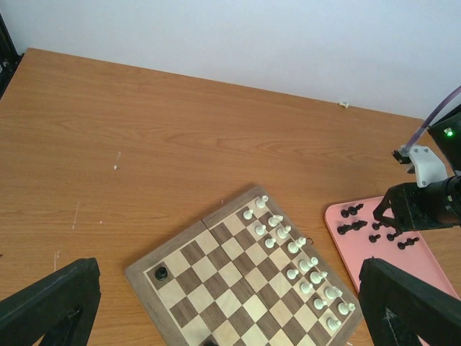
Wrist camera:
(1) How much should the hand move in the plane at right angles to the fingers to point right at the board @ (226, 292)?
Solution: left 0.4 cm / down 26.9 cm
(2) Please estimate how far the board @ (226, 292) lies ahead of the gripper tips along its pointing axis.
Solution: 23.9 cm
